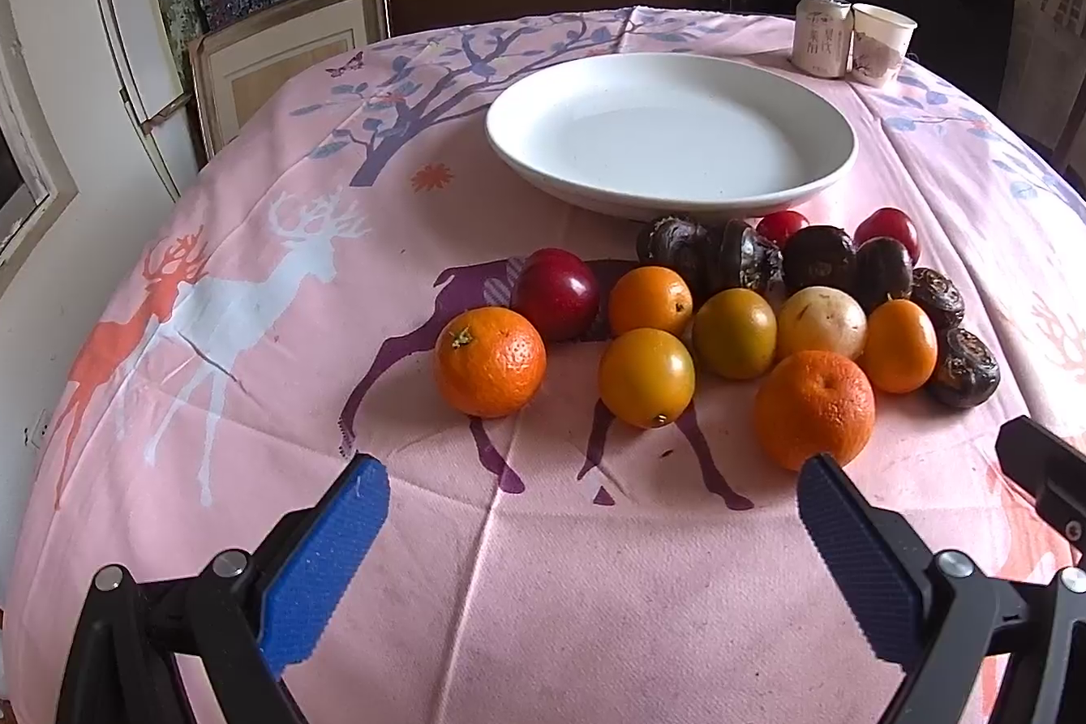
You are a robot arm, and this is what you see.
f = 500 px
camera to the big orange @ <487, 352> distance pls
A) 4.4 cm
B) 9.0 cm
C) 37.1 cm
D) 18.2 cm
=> D
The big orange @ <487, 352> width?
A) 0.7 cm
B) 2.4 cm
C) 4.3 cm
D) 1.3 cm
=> C
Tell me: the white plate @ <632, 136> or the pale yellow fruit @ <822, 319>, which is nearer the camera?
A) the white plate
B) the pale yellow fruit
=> B
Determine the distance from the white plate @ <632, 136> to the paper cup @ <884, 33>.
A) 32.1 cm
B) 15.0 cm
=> A
